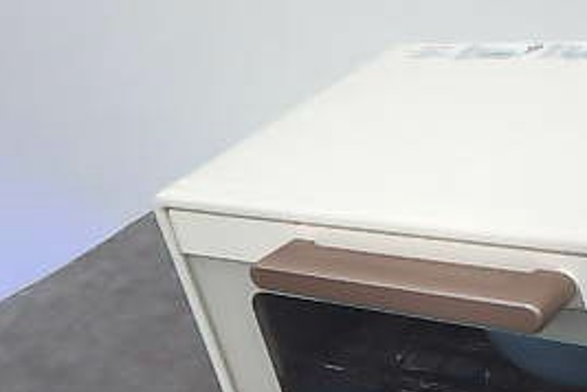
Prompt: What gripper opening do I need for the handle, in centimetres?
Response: 2.1

